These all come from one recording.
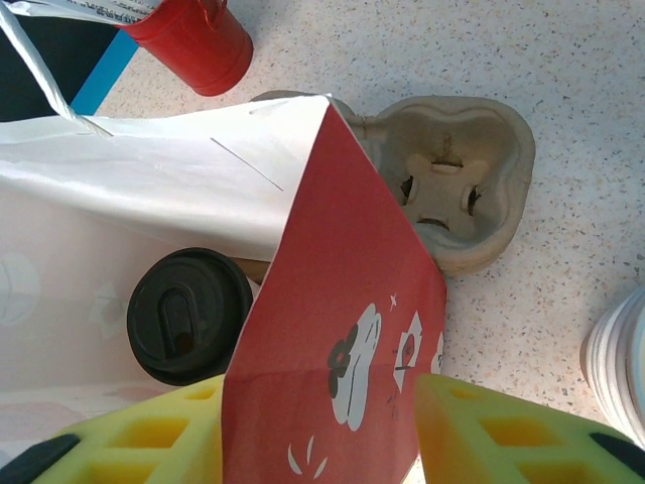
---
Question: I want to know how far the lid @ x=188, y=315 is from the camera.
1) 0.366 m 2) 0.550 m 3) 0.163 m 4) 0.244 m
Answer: 4) 0.244 m

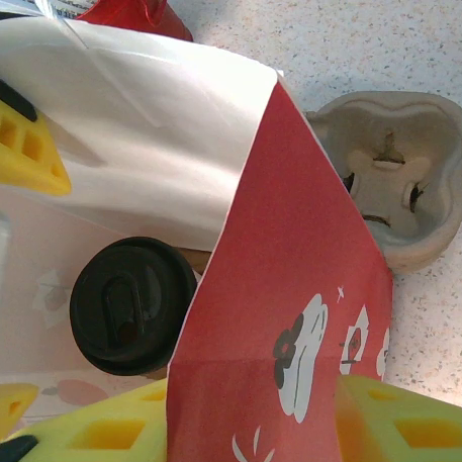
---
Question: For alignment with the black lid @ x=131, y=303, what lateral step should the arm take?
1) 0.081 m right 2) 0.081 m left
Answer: 2) 0.081 m left

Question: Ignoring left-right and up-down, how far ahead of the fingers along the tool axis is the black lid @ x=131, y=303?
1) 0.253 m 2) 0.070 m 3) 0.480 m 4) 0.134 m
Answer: 4) 0.134 m

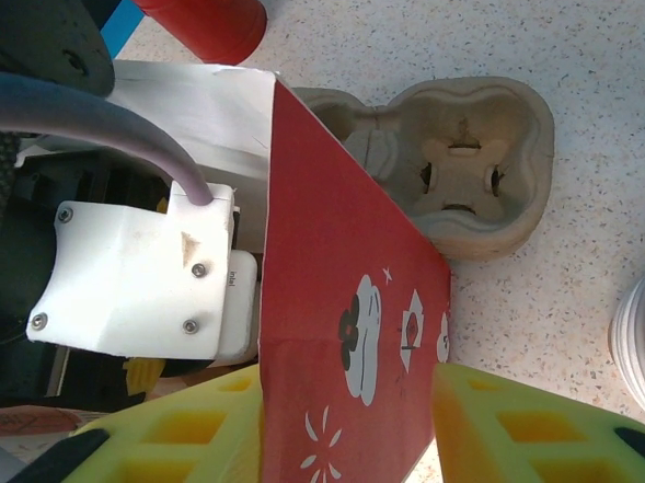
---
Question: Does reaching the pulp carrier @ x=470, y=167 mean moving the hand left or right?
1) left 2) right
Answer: 2) right

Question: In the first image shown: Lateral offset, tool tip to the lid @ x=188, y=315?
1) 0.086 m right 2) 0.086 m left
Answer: 2) 0.086 m left

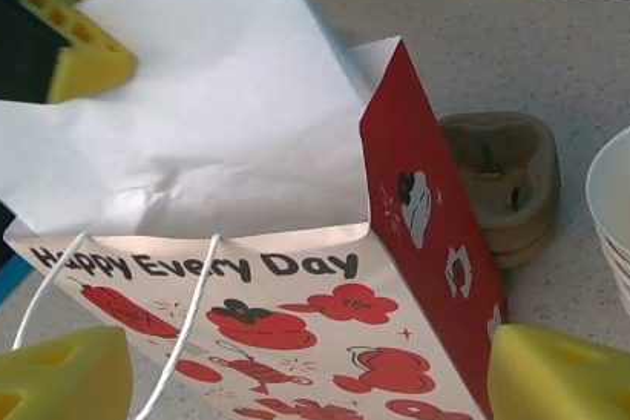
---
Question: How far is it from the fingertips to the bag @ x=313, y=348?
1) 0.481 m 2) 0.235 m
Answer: 2) 0.235 m

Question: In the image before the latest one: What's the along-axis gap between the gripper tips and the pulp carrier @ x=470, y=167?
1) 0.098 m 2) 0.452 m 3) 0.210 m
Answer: 3) 0.210 m

